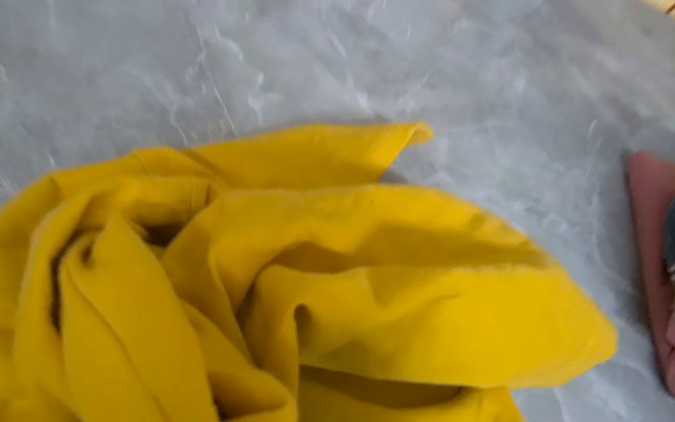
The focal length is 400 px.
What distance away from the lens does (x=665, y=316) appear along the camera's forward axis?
275mm

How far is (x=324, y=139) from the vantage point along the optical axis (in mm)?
240

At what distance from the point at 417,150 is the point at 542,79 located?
14.2 centimetres

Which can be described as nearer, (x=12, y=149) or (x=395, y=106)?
(x=12, y=149)

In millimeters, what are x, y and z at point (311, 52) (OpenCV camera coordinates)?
(-20, -99, 289)

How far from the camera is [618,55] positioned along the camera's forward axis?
0.400 m

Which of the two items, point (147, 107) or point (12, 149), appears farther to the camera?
point (147, 107)

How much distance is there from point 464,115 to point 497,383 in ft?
0.689

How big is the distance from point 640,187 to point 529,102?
9.7cm

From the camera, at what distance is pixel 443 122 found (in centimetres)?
30.2

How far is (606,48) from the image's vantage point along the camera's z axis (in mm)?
399

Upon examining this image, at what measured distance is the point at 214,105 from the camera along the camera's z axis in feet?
0.812

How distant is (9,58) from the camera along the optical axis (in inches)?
8.56

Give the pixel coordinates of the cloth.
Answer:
(280, 289)

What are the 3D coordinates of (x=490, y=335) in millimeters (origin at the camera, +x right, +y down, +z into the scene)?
(49, 39, 135)

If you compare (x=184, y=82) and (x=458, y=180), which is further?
(x=458, y=180)

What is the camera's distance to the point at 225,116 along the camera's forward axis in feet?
0.809

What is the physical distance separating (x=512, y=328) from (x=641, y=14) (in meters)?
0.426
